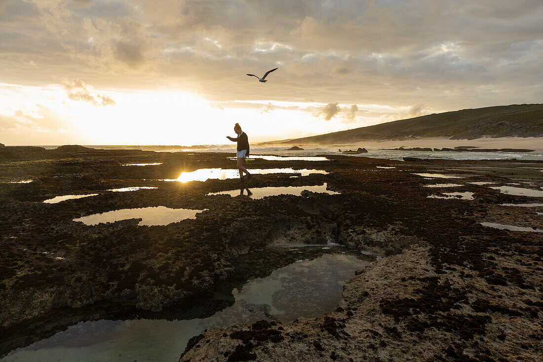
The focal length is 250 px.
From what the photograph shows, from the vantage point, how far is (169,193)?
1517 centimetres

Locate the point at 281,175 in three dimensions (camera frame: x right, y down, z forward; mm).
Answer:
(857, -483, 22312)

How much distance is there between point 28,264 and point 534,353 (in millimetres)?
10876

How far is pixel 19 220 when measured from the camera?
9852 mm

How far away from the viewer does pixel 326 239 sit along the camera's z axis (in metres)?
10.1

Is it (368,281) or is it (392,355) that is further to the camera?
(368,281)

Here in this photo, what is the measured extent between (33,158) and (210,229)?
42.7 metres

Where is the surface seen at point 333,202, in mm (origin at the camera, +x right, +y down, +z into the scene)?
(3212, 1092, 12891)

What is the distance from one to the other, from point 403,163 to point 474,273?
3755 cm

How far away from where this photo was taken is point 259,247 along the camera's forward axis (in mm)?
9500

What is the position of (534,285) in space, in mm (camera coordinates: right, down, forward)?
(5990, 2373, 5711)

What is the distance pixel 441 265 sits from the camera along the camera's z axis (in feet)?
22.5

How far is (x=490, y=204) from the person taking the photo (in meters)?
13.3

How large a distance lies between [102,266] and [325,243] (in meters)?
7.40

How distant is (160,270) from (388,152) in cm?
8295

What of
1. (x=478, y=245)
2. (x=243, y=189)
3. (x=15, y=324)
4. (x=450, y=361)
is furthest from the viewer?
(x=243, y=189)

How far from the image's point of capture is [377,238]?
9344mm

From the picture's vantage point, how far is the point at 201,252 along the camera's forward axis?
7824mm

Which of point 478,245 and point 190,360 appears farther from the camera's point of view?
point 478,245

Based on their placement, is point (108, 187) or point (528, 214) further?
point (108, 187)

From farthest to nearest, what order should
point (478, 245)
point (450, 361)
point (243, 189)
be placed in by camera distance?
point (243, 189) > point (478, 245) > point (450, 361)

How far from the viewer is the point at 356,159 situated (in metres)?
46.2

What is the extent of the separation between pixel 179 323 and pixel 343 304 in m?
3.74
